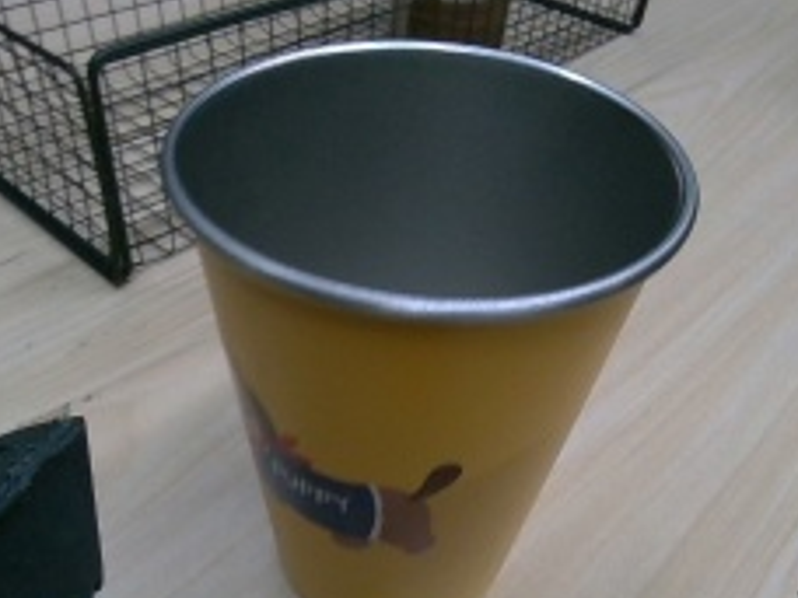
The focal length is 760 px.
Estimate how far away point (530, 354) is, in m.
0.106
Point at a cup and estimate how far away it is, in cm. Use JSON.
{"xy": [432, 197], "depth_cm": 17.2}
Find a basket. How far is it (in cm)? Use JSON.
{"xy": [57, 64], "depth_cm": 21.9}
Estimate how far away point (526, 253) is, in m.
0.169
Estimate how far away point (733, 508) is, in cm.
21.7
